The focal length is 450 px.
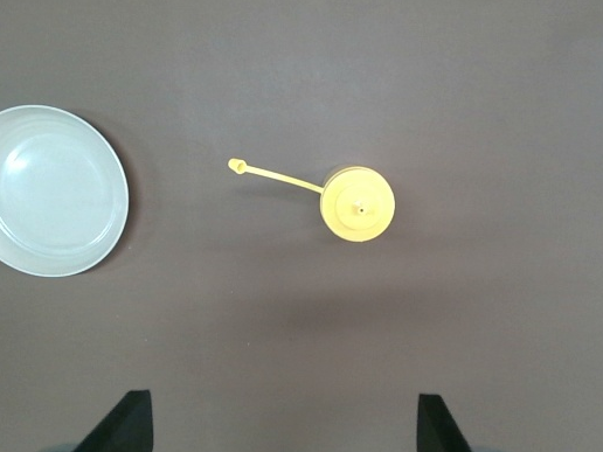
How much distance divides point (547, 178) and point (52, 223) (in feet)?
1.96

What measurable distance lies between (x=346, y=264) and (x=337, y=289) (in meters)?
0.03

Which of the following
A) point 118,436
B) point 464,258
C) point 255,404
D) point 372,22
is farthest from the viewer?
point 255,404

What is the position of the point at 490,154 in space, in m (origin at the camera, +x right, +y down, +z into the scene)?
(0.222, -0.084, 0.525)

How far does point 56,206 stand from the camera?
21.75 inches

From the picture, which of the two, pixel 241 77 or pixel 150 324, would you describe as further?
pixel 150 324

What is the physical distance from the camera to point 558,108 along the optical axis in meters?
0.51

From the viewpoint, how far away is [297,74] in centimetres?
52.2

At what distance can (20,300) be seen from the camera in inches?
22.76

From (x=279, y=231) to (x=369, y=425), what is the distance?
28.2 cm

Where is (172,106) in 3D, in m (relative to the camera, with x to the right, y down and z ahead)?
(-0.149, -0.138, 0.533)

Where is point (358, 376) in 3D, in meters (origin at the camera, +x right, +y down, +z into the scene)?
(0.073, 0.194, 0.572)

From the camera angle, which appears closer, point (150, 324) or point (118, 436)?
point (118, 436)

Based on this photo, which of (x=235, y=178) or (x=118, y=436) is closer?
(x=118, y=436)

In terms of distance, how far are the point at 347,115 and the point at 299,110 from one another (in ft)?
0.18

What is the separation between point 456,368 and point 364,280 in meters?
0.17

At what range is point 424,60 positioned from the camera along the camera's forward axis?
1.684 feet

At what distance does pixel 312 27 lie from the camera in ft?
1.69

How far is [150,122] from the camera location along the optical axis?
537mm

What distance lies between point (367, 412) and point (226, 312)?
22.6cm

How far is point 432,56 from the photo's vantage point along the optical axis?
1.681ft

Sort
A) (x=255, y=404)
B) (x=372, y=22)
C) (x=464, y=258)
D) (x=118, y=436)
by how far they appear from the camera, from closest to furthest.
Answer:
(x=118, y=436) < (x=372, y=22) < (x=464, y=258) < (x=255, y=404)

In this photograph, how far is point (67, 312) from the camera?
1.895 feet
